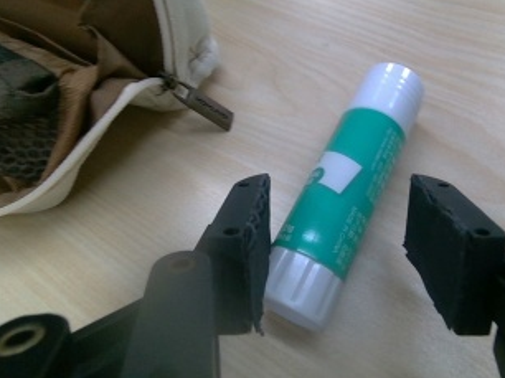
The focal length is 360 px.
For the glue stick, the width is 2.3 centimetres.
